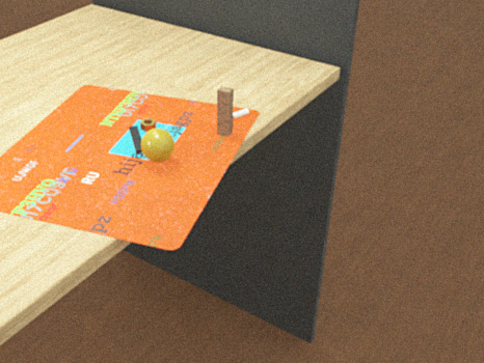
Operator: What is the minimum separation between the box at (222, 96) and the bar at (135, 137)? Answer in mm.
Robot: 137 mm
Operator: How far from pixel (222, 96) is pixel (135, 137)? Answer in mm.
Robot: 172 mm
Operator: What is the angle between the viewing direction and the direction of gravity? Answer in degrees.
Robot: 56 degrees
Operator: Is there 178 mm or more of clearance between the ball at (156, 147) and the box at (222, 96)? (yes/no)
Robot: no
